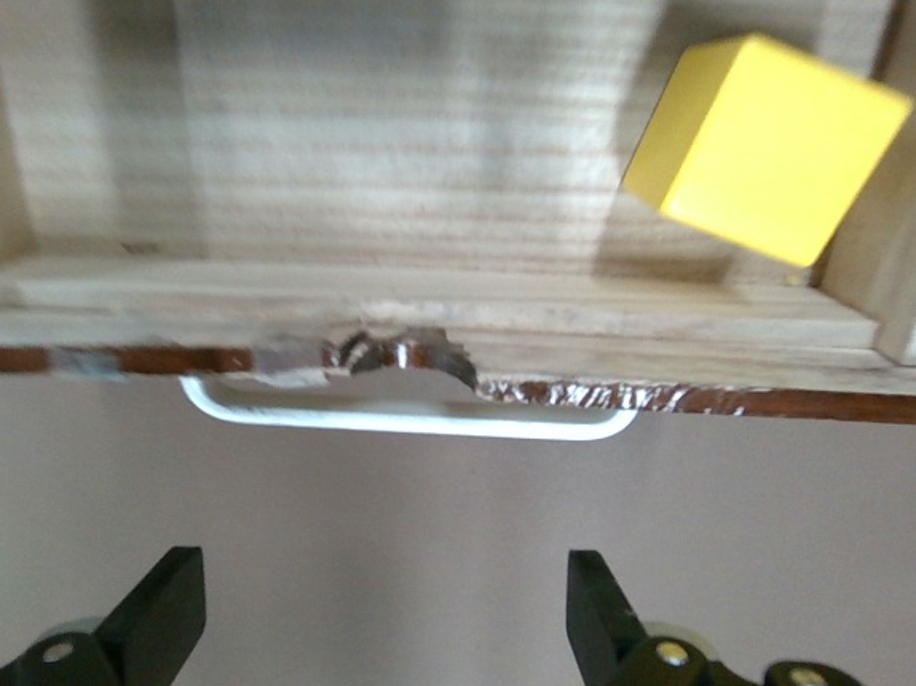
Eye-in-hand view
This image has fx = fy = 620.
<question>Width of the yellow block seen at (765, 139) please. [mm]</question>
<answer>Maybe 66mm.</answer>
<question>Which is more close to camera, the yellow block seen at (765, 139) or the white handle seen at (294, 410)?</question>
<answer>The yellow block.</answer>
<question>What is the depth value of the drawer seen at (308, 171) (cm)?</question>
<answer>22.8cm.</answer>
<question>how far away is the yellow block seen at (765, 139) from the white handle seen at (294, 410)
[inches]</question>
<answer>Approximately 10.0in.</answer>
